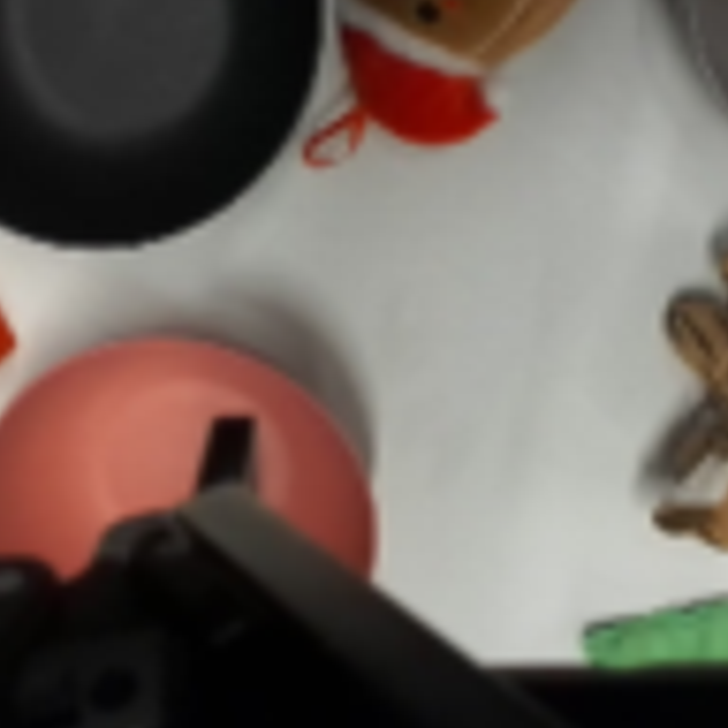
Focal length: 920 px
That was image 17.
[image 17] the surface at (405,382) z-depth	439 mm.
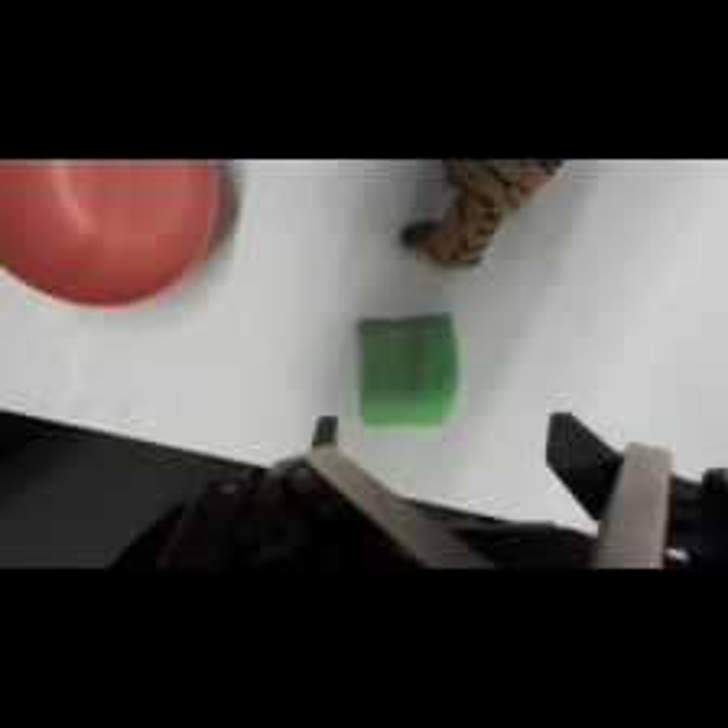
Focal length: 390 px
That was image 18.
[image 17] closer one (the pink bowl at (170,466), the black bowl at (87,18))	The black bowl.
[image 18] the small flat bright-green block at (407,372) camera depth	311 mm.
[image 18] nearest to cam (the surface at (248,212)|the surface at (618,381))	The surface at (248,212).
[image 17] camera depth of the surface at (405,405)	442 mm.
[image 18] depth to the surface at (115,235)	305 mm.
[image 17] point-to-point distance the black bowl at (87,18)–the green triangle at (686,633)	405 mm.
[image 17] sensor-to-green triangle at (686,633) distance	469 mm.
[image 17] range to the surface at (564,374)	439 mm.
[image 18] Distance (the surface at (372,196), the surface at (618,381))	275 mm.
